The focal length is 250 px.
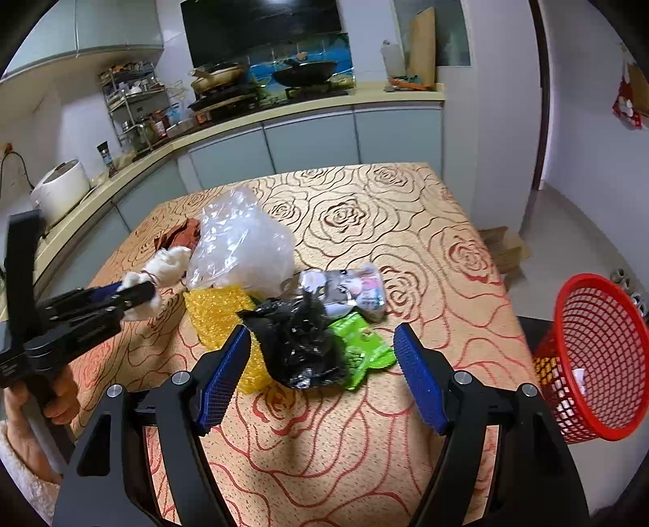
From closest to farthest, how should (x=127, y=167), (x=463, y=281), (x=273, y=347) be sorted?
1. (x=273, y=347)
2. (x=463, y=281)
3. (x=127, y=167)

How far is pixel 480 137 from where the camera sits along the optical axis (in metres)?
0.628

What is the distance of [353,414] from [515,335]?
0.145 metres

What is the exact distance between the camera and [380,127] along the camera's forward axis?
2.866 feet

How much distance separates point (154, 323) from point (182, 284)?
6.3 cm

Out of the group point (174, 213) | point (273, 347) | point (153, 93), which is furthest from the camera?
point (153, 93)

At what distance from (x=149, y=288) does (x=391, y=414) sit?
22.4 cm

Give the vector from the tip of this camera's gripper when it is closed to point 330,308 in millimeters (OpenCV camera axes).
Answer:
(5, -6, 51)

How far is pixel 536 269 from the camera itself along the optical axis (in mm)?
963

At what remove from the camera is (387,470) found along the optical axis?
110 millimetres

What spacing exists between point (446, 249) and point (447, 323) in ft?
0.312

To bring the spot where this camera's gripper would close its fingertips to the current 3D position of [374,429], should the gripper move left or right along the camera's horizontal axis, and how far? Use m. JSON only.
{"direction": "right", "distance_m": 0.032}

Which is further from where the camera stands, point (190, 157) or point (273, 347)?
point (190, 157)

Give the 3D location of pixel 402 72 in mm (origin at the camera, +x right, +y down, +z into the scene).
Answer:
(440, -1059, 1008)

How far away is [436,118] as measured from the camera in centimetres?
82.3

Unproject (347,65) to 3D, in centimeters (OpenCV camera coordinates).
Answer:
(14.3, -115.4, 108.7)

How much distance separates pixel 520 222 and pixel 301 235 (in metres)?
1.070

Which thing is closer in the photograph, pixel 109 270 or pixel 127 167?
pixel 109 270

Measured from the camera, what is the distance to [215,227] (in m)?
0.175

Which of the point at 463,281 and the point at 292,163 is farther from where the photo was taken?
the point at 292,163

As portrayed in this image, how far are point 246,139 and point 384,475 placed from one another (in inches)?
42.47

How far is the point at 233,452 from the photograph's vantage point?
0.427 ft

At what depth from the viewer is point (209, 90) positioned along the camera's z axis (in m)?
0.883

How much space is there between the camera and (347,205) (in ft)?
1.121

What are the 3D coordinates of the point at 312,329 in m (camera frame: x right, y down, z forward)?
(-0.005, 0.033, 0.128)

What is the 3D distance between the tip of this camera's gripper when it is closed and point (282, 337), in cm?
2.5

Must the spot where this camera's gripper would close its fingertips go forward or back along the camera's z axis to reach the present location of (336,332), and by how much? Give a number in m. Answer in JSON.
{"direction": "forward", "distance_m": 0.035}
